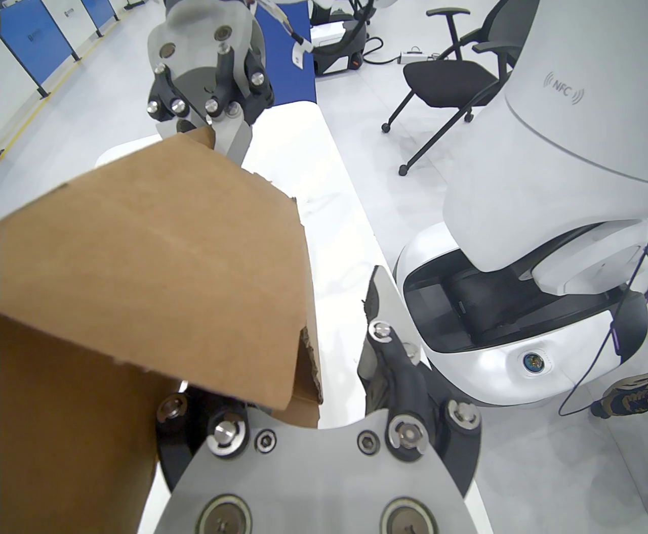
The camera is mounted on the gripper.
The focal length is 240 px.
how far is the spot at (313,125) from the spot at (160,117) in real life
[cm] Roughly 49.8 cm in a straight line.
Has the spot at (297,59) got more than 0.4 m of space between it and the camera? no
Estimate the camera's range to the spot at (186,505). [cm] It's roughly 4.7 cm from the lens.
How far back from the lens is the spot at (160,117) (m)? Roughly 0.155 m from the viewpoint.
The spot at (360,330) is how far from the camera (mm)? Roughly 328 mm.
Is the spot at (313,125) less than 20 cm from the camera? no
